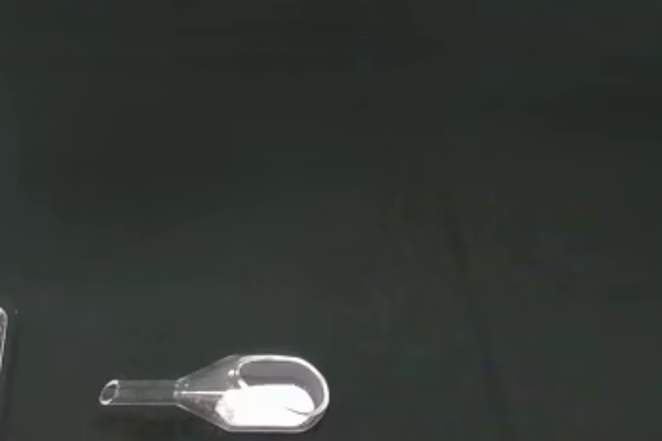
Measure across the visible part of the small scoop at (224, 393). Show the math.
Real span ≈ 10.7 cm
Opposite edges: (101, 393), (328, 393)
Span in pixels = 328 − 101 = 227 px
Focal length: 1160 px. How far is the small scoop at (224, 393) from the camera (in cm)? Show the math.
Distance from the camera = focal length × real span / span in pixels = 1160 × 10.7 / 227 = 54.7 cm
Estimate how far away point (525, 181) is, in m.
0.681
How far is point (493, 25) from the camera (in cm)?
79.4
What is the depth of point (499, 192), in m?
0.673
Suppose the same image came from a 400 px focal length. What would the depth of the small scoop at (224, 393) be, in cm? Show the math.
Distance from the camera = focal length × real span / span in pixels = 400 × 10.7 / 227 = 18.9 cm
